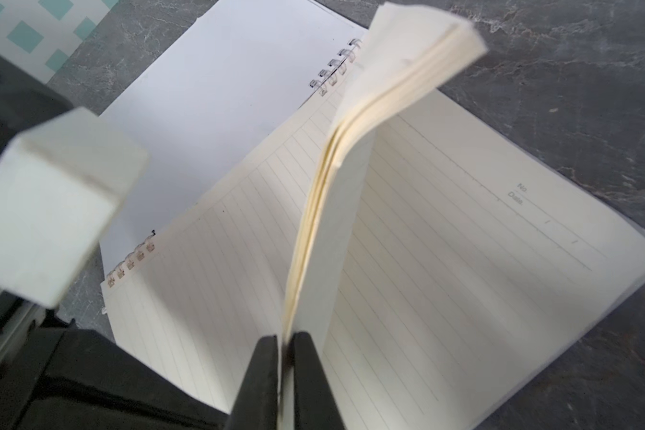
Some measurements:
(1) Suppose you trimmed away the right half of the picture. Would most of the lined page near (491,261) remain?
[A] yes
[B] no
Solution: B
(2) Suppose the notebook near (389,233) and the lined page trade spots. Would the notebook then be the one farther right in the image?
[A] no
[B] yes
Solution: B
